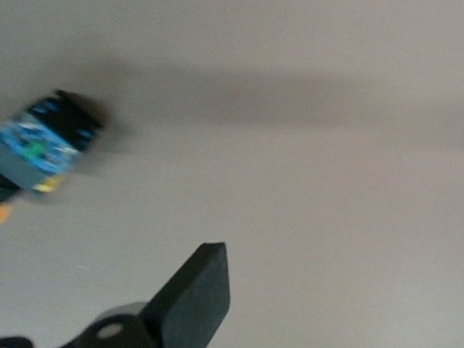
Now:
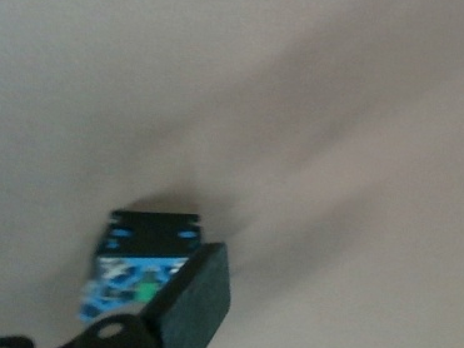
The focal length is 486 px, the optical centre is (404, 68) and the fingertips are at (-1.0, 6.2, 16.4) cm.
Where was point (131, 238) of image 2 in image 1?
[54, 114]
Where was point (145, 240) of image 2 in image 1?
[59, 121]
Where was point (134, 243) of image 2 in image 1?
[52, 118]
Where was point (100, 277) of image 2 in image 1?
[17, 123]
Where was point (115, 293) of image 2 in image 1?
[20, 137]
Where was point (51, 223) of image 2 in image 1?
[19, 73]
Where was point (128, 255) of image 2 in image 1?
[43, 122]
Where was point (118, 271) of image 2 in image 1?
[30, 126]
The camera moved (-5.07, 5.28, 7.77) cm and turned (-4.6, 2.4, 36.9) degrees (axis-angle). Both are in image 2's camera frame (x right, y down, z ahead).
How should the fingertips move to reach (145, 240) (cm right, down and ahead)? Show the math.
Match in image 1: (59, 121)
Lens distortion: small
Corrected for the turn = (59, 121) rotated by (4.6, -2.4, -36.9) degrees = (128, 289)
Disparity in y = 289 − 240 = 49 px
Pixels from centre = 289 − 68 = 221 px
Depth = (focal length × move down − pixels from centre × move ahead) / disparity = (486 × 5.28 − 221 × 7.77) / 49 = (2566.08 − 1717.17) / 49 = 848.91 / 49 = 17.3 cm
Right of the camera = (x − centre x) × depth / focal length = (145 − 404) × 17.3 / 486 = -9.2 cm
Down from the camera = (y − centre y) × depth / focal length = (240 − 68) × 17.3 / 486 = 6.1 cm
From the fingertips = (right, down, depth) − fingertips = (-9.2, 6.1, 17.3) − (-1.0, 6.2, 16.4) = (-8.2, -0.1, 0.9) cm
Would closing now pinch that exact spot? no
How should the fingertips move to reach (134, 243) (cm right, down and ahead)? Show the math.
Match in image 1: (52, 118)
Lens distortion: small
Corrected for the turn = (52, 118) rotated by (4.6, -2.4, -36.9) degrees = (120, 291)
Disparity in y = 291 − 243 = 48 px
Pixels from centre = 291 − 68 = 223 px
Depth = (focal length × move down − pixels from centre × move ahead) / disparity = (486 × 5.28 − 223 × 7.77) / 48 = (2566.08 − 1732.71) / 48 = 833.37 / 48 = 17.4 cm
Right of the camera = (x − centre x) × depth / focal length = (134 − 404) × 17.4 / 486 = -9.7 cm
Down from the camera = (y − centre y) × depth / focal length = (243 − 68) × 17.4 / 486 = 6.3 cm
From the fingertips = (right, down, depth) − fingertips = (-9.7, 6.3, 17.4) − (-1.0, 6.2, 16.4) = (-8.7, 0.1, 1.0) cm
Would closing now pinch that exact spot? no
